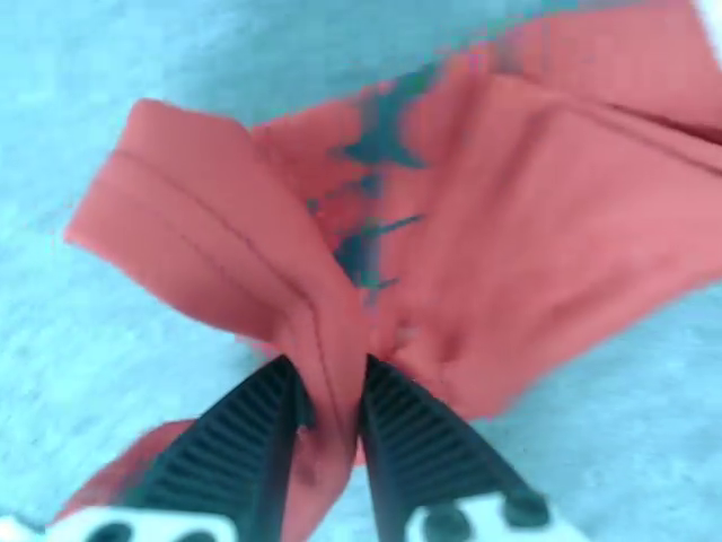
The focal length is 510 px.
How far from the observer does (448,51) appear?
18.0 centimetres

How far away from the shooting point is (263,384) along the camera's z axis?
111 mm

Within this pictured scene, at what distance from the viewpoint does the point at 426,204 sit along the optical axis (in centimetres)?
17.6

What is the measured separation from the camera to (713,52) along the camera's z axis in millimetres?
171

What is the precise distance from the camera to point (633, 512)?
0.738 ft

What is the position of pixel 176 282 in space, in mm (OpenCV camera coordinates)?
(-40, 2, 112)

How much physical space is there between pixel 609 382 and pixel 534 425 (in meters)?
0.035

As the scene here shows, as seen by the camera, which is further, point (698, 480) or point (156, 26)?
point (698, 480)

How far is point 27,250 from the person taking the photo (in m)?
0.201

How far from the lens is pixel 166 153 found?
4.50 inches

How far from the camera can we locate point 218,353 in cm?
21.0

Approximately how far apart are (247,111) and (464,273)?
0.098 meters

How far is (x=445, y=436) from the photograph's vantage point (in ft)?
0.307

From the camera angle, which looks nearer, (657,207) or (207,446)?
(207,446)

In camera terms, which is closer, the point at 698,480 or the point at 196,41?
the point at 196,41

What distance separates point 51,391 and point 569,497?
227 mm

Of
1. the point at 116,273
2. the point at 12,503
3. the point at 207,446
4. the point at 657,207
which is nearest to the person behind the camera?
the point at 207,446

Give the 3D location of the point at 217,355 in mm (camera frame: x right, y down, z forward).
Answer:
(-59, 34, 210)

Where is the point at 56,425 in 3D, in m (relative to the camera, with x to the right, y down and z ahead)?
(-0.130, 0.065, 0.219)

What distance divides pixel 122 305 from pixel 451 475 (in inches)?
6.54

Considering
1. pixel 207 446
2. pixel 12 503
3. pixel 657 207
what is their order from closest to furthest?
pixel 207 446 < pixel 657 207 < pixel 12 503

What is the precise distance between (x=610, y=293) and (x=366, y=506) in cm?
13.8

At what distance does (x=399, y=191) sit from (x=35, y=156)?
0.138 m
